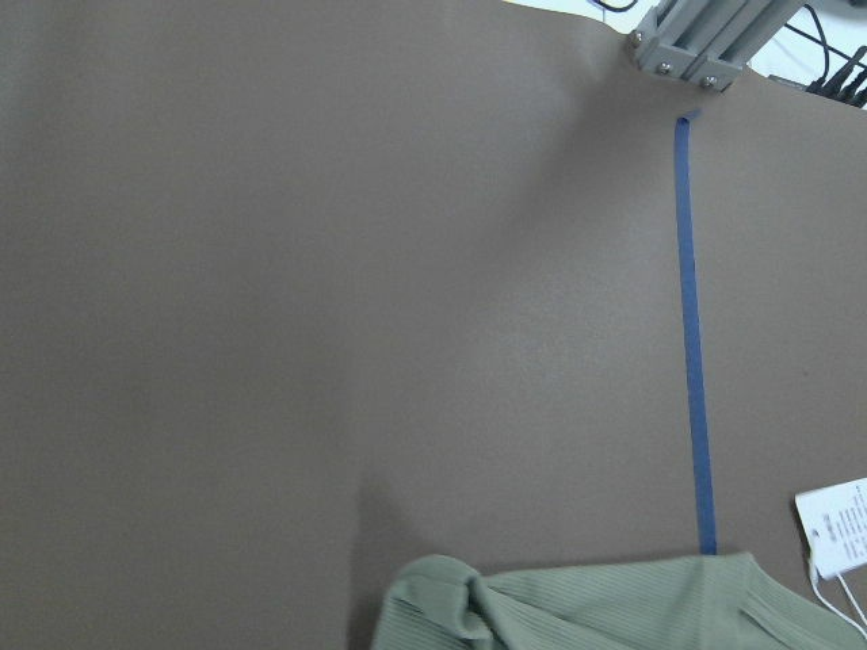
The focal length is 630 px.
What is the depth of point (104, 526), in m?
0.245
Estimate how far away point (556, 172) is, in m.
0.361
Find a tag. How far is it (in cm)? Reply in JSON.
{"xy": [832, 511], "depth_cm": 33.2}
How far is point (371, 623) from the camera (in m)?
0.258
